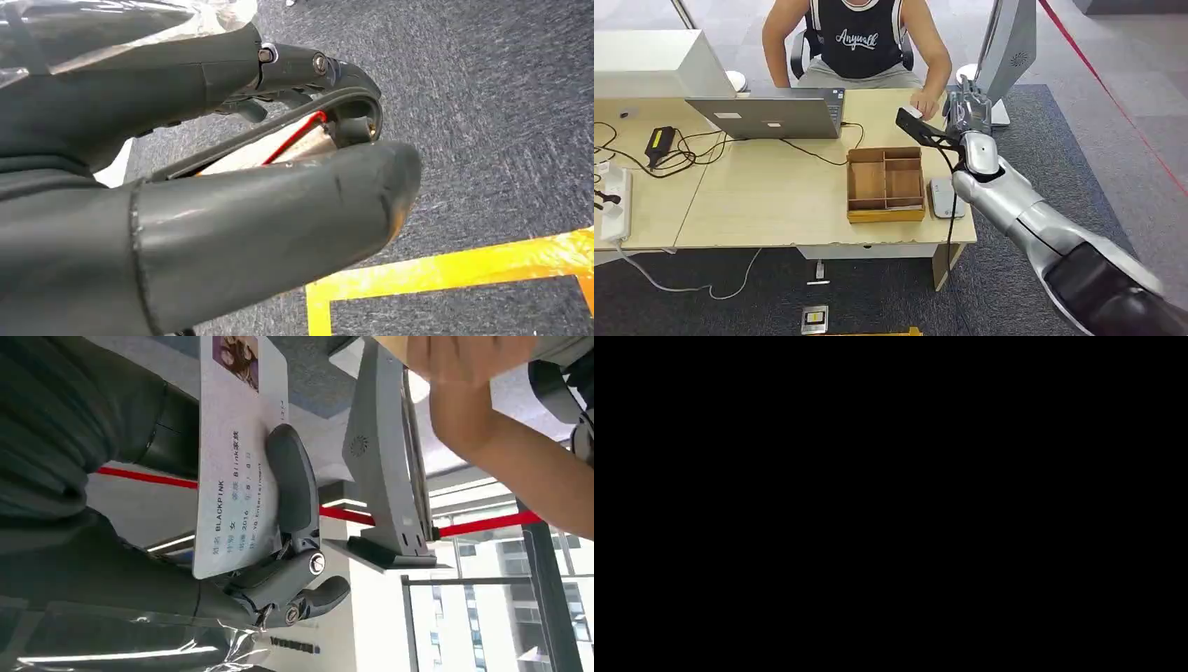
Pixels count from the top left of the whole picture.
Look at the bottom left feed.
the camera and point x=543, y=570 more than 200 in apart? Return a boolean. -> false
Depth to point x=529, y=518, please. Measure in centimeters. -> 118 cm
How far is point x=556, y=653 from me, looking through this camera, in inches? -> 95 in
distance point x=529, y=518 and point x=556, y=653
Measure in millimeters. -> 2040 mm
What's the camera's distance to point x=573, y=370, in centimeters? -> 69 cm
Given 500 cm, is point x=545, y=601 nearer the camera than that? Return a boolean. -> true
